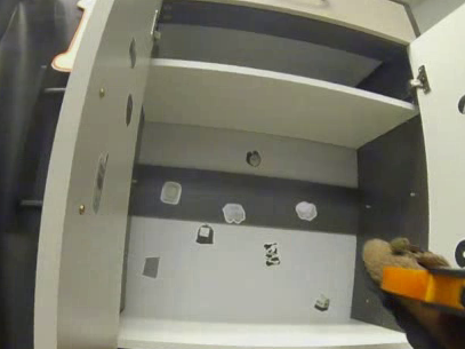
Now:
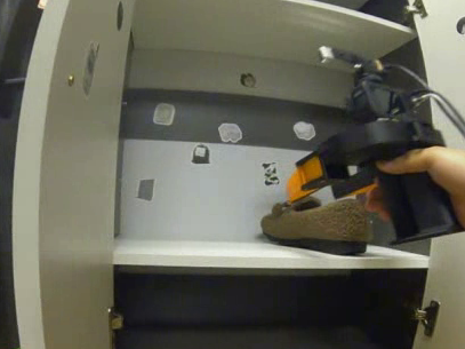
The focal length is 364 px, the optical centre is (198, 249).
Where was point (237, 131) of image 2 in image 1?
[240, 211]
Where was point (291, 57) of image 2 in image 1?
[296, 134]
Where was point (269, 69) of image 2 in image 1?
[274, 146]
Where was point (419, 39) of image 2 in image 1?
[421, 117]
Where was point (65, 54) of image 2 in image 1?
[78, 188]
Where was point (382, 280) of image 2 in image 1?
out of view
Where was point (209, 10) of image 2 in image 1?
[218, 91]
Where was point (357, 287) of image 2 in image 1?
out of view
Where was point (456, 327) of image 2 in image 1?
out of view
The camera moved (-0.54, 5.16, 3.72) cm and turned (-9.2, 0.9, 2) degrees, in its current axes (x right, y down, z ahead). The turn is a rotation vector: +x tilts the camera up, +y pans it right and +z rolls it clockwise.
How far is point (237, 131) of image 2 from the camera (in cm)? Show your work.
Same point in image 1: (240, 211)
Lens distortion: too large to triangulate
Depth: about 71.7 cm
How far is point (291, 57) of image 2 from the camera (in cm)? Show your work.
Same point in image 1: (296, 134)
Lens distortion: too large to triangulate
Depth: about 66.7 cm
